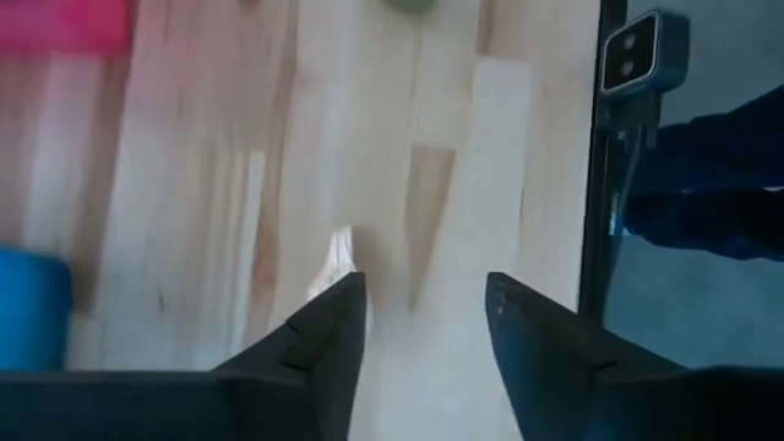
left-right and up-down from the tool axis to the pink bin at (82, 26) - 20.0 cm to the left and 8.7 cm up
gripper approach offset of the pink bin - 16.7 cm
